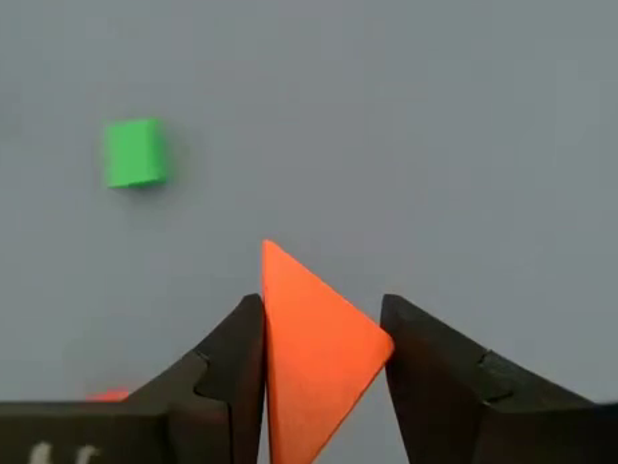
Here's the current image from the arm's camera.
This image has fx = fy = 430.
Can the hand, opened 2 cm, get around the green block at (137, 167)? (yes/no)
No
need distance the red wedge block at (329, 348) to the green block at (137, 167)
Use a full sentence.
The distance from the red wedge block at (329, 348) to the green block at (137, 167) is 20.2 cm.
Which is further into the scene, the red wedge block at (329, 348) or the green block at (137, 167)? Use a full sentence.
Of the red wedge block at (329, 348) and the green block at (137, 167), the more distant from the viewpoint is the green block.
